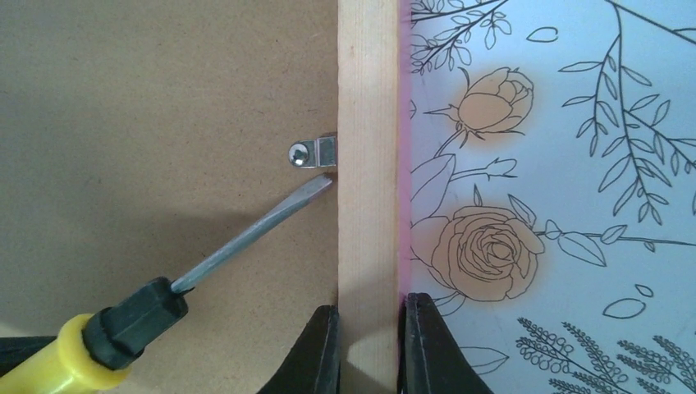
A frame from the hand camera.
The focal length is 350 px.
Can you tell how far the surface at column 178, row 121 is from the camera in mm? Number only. 113
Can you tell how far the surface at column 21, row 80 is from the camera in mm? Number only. 132
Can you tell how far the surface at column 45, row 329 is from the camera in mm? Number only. 139
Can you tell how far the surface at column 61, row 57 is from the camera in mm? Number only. 125
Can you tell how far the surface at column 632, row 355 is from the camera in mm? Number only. 85
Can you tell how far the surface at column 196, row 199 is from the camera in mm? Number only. 113
